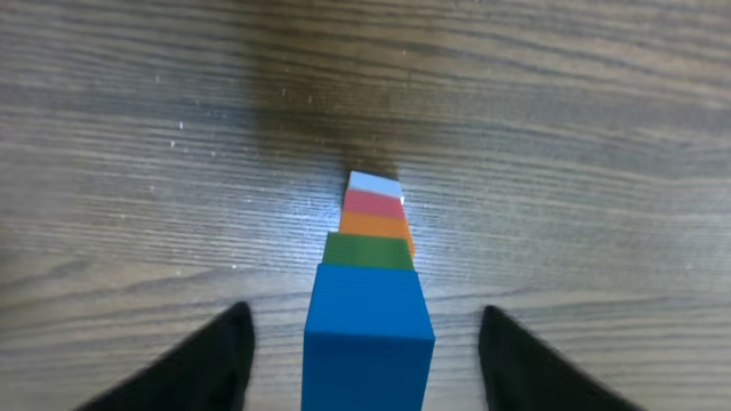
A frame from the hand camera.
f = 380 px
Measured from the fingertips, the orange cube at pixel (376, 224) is 4 cm away.
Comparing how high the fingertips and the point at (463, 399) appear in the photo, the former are higher.
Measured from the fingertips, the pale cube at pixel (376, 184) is 9 cm away.
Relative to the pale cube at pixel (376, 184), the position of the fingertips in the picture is lower.
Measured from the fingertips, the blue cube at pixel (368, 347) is 3 cm away.
